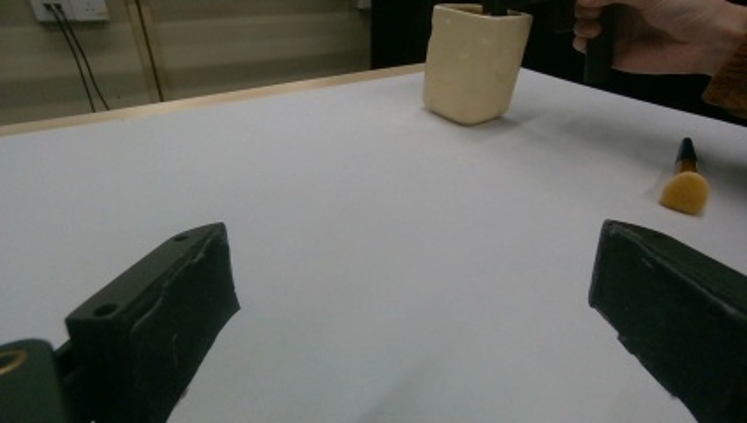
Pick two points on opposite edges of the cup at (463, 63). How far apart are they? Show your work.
Actual size ≈ 9.6 cm
Endpoints: (426, 56), (516, 73)
Size in the image = sqrt((516 - 426)^2 + (73 - 56)^2) = 92 px
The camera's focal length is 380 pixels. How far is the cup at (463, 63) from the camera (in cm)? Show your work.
Distance = focal length * actual size / size in the image = 380 * 9.6 / 92 = 39.7 cm
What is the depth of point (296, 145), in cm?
34.7
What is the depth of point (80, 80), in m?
1.178
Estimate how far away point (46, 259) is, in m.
0.209
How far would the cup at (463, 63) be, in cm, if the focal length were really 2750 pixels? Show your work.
Distance = focal length * actual size / size in the image = 2750 * 9.6 / 92 = 287.0 cm
